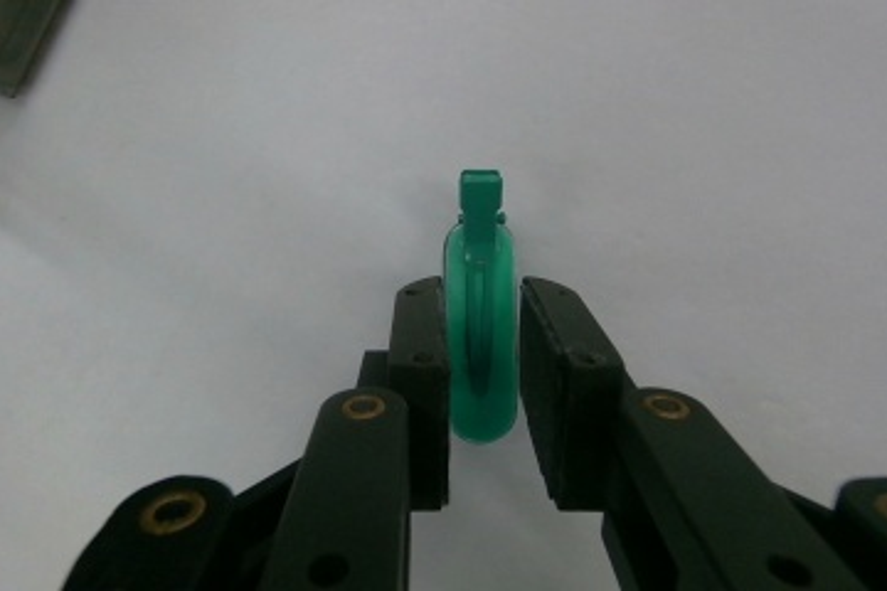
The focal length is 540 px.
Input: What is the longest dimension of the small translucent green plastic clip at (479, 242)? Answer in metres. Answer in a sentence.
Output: The real-world length of the small translucent green plastic clip at (479, 242) comes to approximately 0.048 metres.
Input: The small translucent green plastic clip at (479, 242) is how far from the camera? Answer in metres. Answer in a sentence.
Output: The z-distance from the camera to the small translucent green plastic clip at (479, 242) is 0.095 metres.
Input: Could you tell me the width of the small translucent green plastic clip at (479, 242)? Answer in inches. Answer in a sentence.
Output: The true width of the small translucent green plastic clip at (479, 242) is 0.5 inches.
